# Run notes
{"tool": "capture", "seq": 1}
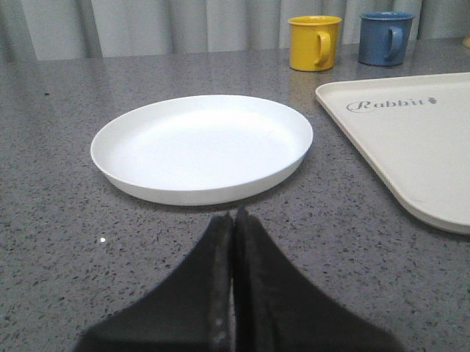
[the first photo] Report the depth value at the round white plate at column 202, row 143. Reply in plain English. Its depth is about 13.3 inches.
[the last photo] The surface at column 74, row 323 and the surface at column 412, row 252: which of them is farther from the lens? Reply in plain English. The surface at column 412, row 252 is deeper.
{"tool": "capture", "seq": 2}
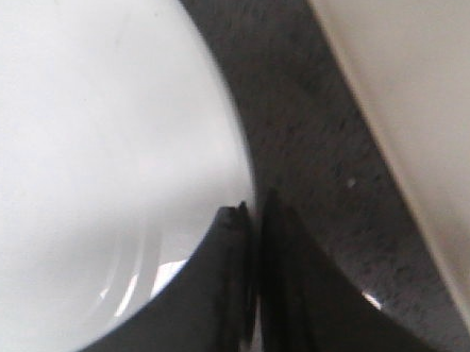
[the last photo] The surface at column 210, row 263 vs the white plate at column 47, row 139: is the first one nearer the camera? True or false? true
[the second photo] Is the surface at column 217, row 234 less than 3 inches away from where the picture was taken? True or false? false
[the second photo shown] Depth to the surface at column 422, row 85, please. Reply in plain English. Looks like 7.7 inches.
